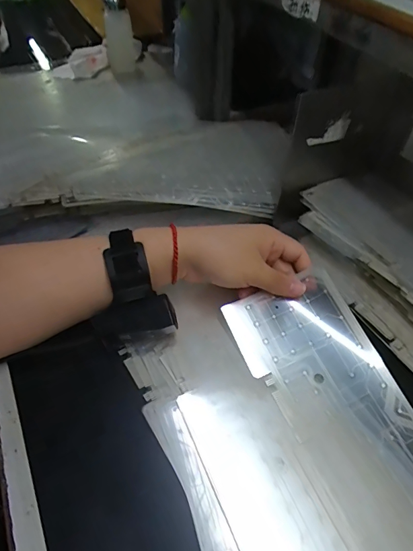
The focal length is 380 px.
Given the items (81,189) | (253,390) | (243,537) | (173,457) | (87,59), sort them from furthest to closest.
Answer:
(87,59), (81,189), (253,390), (173,457), (243,537)

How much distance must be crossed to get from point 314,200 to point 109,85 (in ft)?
1.96

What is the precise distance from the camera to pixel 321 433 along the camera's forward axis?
1.028 feet

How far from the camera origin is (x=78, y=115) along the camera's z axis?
33.21 inches

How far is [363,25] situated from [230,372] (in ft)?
1.04

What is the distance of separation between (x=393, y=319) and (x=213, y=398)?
0.20m

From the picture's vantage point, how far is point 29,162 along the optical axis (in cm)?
49.0

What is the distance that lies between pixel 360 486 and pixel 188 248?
24.3cm

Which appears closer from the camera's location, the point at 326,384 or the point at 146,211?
the point at 326,384

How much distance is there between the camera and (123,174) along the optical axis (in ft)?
1.56

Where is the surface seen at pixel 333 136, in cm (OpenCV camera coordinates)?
(14.5, -15.9, 43.1)

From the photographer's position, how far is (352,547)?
26.5 cm

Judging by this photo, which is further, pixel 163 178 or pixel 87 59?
pixel 87 59

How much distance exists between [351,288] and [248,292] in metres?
0.12

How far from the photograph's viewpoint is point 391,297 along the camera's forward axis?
389mm

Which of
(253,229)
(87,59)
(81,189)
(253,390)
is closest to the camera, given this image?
(253,390)

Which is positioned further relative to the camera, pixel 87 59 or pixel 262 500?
pixel 87 59

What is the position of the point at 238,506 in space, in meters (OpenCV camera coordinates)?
(0.023, 0.169, 0.279)

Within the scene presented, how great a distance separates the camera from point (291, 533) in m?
0.27

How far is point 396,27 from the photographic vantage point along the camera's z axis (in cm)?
28.1

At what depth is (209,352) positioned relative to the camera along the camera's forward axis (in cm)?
35.9

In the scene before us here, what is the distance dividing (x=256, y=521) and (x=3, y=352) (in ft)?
0.83

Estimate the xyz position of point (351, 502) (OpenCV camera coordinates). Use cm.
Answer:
(10.8, 16.9, 28.3)
